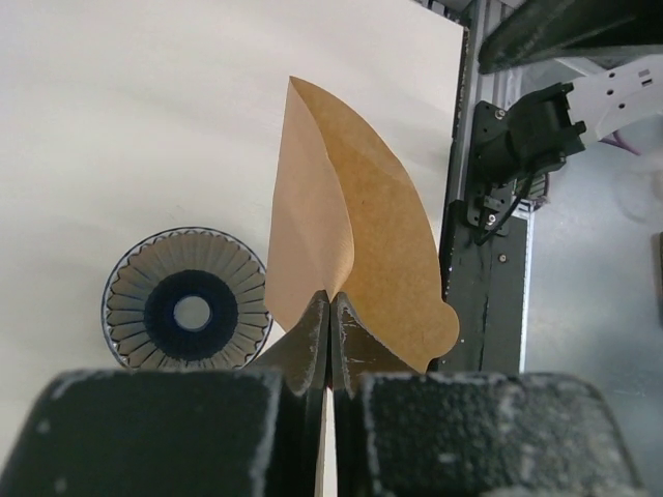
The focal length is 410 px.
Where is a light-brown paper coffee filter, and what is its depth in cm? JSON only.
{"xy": [350, 228], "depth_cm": 14.2}
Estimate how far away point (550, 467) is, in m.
0.03
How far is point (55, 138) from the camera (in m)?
0.39
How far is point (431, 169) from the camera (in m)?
0.55
